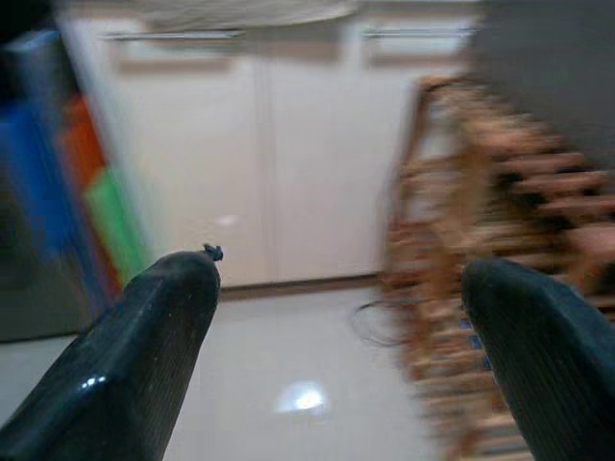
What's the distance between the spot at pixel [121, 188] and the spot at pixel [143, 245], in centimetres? 16.0 cm
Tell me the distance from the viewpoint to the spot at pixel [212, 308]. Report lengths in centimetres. 9.9 cm
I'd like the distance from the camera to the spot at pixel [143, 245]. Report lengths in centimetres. 92.3 cm
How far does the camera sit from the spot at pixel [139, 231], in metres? 0.897 m
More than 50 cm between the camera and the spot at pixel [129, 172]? Yes
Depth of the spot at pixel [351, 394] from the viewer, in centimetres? 91.6 cm
